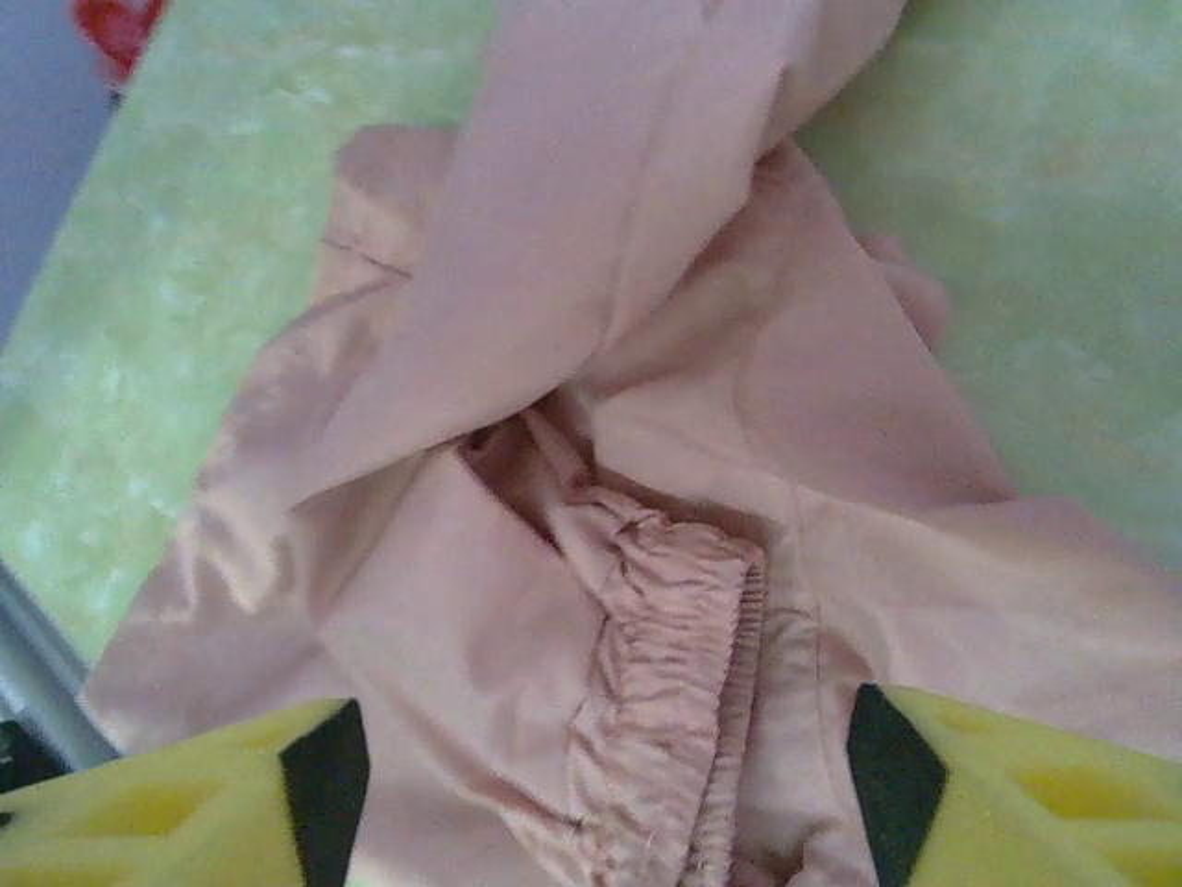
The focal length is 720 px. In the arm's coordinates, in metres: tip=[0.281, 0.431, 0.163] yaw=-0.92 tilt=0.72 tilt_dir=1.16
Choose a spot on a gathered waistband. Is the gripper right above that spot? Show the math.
Gathered waistband: pixel (647, 682)
Spot straight below the gripper: (788, 634)
Offset right in the picture ≈ -0.034 m
Offset up in the picture ≈ -0.010 m
Picture right, in the arm's axes = (cos(yaw), sin(yaw)) = (cos(-0.92), sin(-0.92)) = (0.606, -0.796)
Picture up, in the arm's axes = (-sin(yaw), cos(yaw)) = (0.796, 0.606)
Move = offset right × picture right + offset up × picture up = -0.034 × (0.606, -0.796) + (-0.010) × (0.796, 0.606) = (-0.029, 0.021) m
Target = tip + move = (0.281, 0.431) + (-0.029, 0.021) = (0.252, 0.452) m
Distance to move = √((-0.029)² + 0.021²) = 0.036 m
Lined up (within 0.02 m)? 0.036 ≥ 0.02, so no
